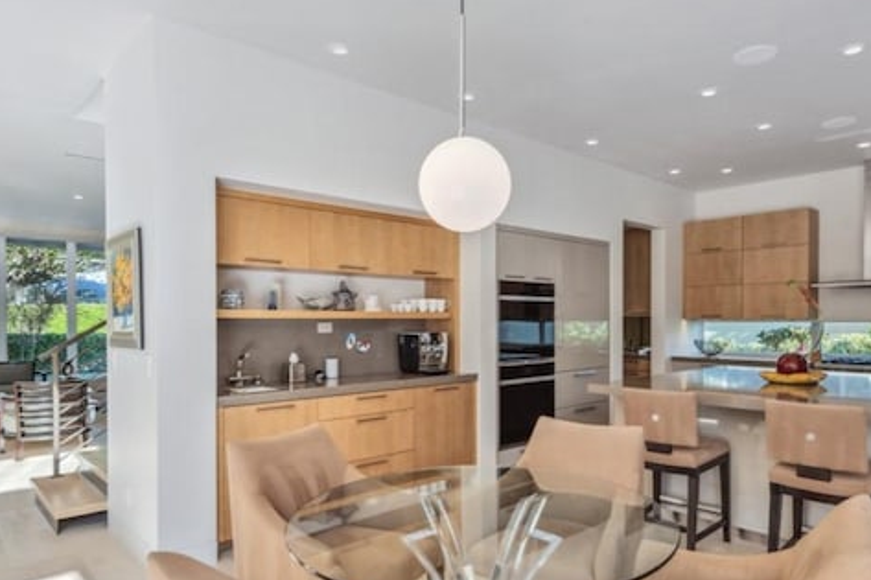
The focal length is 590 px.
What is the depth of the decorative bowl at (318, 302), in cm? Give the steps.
Edge pixels: (299, 305), (337, 300)
Actual size ≈ 26.7 cm
Size in pixels = sqrt((337 - 299)^2 + (305 - 300)^2) = 38 px
Distance from the camera = focal length * actual size / size in pixels = 590 * 26.7 / 38 = 414.6 cm
